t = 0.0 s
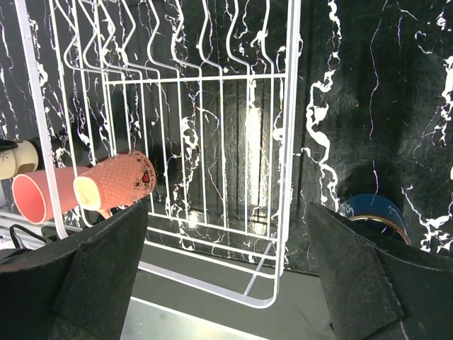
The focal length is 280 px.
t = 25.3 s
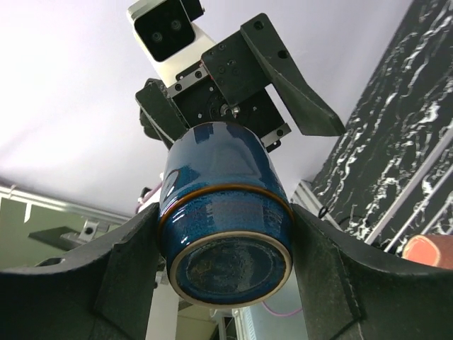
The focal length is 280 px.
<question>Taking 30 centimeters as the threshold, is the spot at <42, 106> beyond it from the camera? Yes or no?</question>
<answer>yes</answer>
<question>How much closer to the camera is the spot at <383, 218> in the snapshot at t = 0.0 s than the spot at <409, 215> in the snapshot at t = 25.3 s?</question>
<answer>25.3 centimeters</answer>
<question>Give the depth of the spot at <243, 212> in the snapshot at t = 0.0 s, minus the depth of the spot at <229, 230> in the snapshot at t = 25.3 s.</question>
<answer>27.6 centimeters</answer>
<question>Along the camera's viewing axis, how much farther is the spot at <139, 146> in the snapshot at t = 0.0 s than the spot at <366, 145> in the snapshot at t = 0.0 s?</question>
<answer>13.7 centimeters</answer>
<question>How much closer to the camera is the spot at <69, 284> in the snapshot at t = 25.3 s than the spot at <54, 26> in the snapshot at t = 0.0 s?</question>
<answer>37.5 centimeters</answer>
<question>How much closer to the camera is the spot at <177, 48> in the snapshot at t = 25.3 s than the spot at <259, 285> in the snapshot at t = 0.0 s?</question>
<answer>15.3 centimeters</answer>
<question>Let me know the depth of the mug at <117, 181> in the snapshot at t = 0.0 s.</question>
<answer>33.3 centimeters</answer>
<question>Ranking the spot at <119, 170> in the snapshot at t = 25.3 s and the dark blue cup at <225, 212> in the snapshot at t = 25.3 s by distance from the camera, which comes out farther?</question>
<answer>the spot at <119, 170> in the snapshot at t = 25.3 s</answer>
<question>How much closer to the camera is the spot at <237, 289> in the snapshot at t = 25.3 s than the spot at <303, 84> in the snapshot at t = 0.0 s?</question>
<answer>18.5 centimeters</answer>
